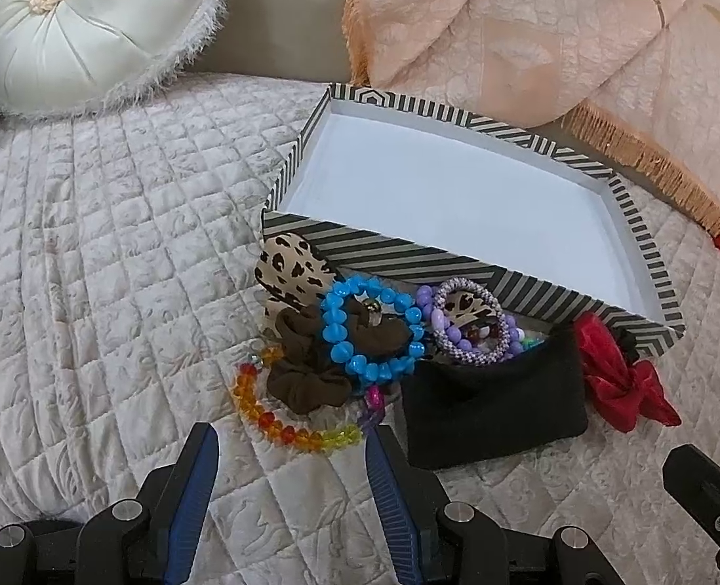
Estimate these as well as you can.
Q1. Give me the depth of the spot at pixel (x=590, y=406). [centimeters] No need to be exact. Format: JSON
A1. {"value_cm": 23}

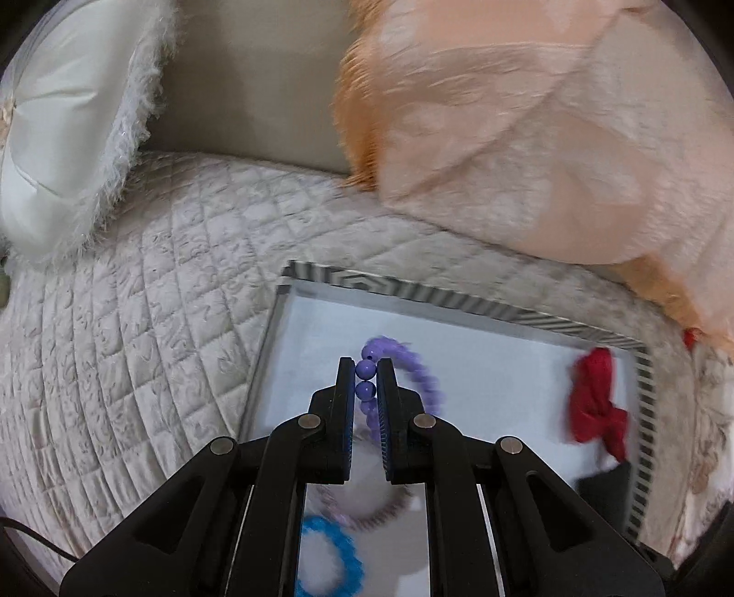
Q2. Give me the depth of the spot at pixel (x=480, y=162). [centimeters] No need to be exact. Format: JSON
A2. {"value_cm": 19}

